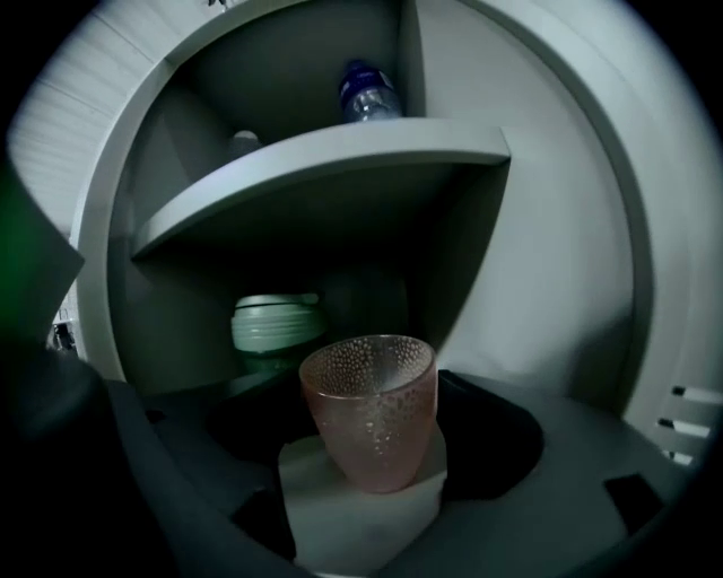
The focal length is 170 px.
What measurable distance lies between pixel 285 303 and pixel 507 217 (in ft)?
0.51

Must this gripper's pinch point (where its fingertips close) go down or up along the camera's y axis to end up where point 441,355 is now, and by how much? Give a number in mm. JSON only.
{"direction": "down", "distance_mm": 36}

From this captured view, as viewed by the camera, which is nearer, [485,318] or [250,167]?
[250,167]

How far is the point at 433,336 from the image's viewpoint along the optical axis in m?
0.24

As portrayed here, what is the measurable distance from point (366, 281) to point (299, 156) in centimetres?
31.6

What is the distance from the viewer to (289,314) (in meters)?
0.12

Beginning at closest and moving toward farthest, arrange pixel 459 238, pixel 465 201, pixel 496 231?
pixel 496 231 → pixel 465 201 → pixel 459 238

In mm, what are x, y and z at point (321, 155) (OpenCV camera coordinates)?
(-18, -57, 62)

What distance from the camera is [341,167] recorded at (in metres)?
0.07

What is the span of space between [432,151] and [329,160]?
0.04 m

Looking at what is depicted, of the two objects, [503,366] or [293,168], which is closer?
[293,168]

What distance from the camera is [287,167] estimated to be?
0.06 m

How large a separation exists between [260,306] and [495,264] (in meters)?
0.17

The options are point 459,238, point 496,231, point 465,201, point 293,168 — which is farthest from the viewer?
point 459,238

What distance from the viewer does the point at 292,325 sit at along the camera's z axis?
121mm

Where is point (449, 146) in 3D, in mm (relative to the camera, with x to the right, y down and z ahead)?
(39, -63, 58)

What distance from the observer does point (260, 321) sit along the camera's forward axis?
11.3cm

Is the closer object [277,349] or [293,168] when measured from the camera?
[293,168]

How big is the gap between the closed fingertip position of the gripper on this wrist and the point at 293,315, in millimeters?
58

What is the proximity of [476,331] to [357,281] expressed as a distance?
10.87 inches

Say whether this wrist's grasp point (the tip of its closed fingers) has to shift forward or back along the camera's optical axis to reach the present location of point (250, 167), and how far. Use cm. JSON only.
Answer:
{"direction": "back", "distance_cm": 4.3}

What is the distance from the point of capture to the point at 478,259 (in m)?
0.11

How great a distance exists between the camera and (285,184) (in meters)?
0.07

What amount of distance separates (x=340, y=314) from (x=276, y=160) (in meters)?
0.34

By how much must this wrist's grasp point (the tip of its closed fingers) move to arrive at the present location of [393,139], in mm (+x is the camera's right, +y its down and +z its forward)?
(20, -117, -47)

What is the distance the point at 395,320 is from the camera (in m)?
0.37

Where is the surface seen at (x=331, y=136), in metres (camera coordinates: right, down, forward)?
(-0.014, -0.068, 0.061)
